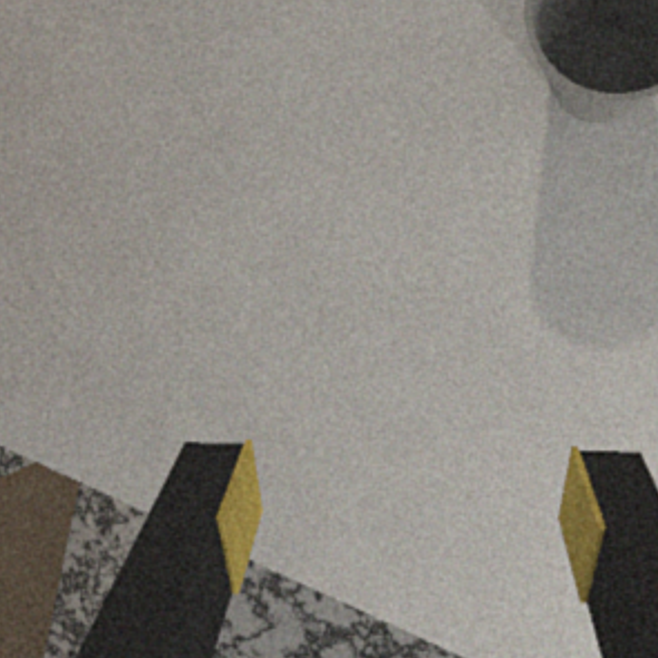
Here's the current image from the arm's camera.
Prompt: In 3D, how far are the fingertips from the cup? Answer in a sentence.
Response: The cup is 28.1 centimeters away.

Prompt: How far do the fingertips need to slide left or right to match up with pixel <404, 480>? Tell me briefly.
Response: About 0.5 centimeters to the left.

Prompt: Self-check: in my camera frame, up or down to aim at pixel <404, 480>? Answer in a sentence.
Response: Camera frame says down.

Prompt: How far in front of the tool tip does pixel <404, 480> sit along the approach axis, ignoring sideways offset? Tell me briefly.
Response: About 19.8 centimeters.

